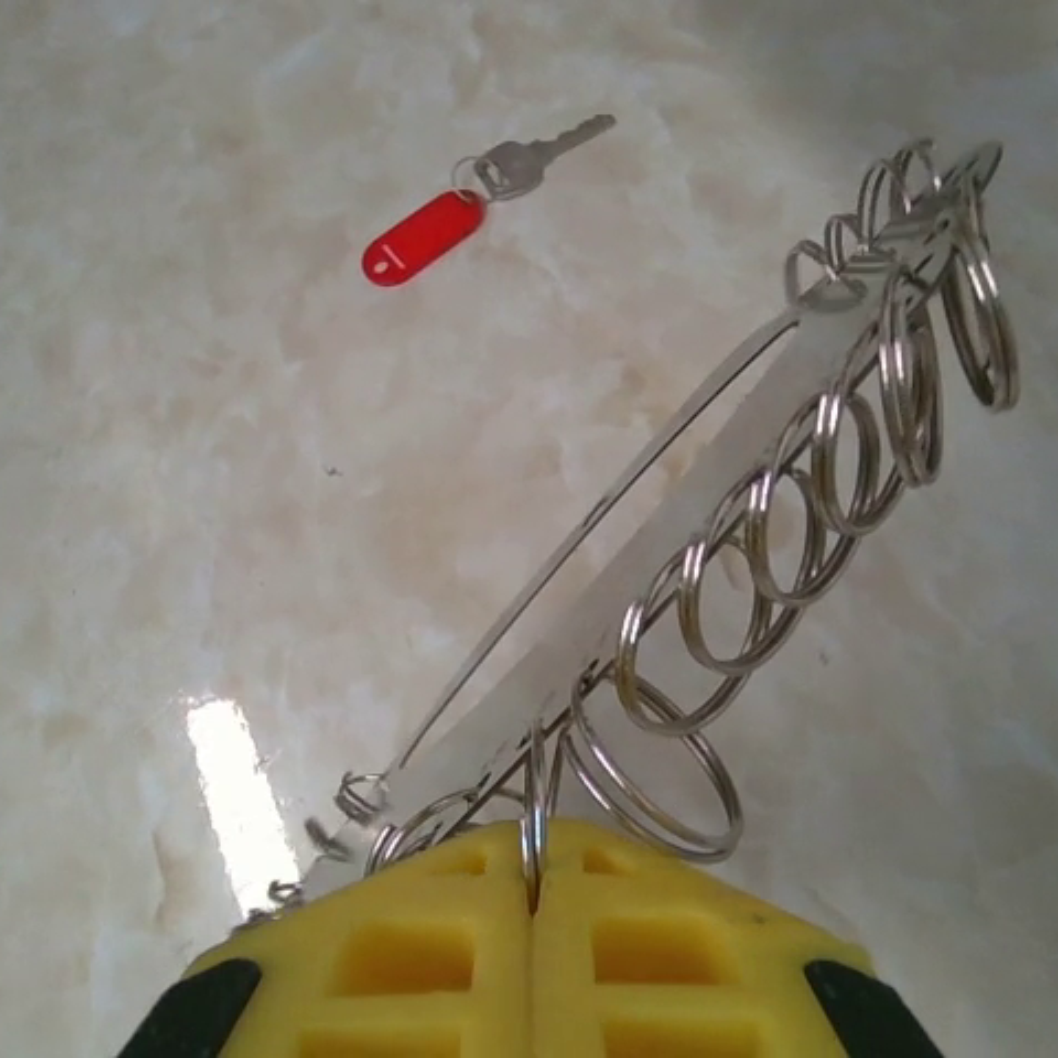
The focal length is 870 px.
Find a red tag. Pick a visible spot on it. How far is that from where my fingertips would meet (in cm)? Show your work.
Where the fingertips would meet: pixel (537, 865), depth ≈ 9.3 cm
Red tag: pixel (450, 219), depth ≈ 31.0 cm
Forward = object depth - fingertip depth = 31.0 - 9.3 = 21.7 cm
Right of the fingertips ≈ -3.0 cm
Down from the fingertips ≈ -14.9 cm
Straight-line distance = √(forward² + right² + down²) = √(21.7² + (-3.0)² + (-14.9)²) = 26.5 cm
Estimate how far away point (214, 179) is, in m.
0.34
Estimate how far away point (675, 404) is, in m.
0.27
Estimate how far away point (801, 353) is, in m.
0.27
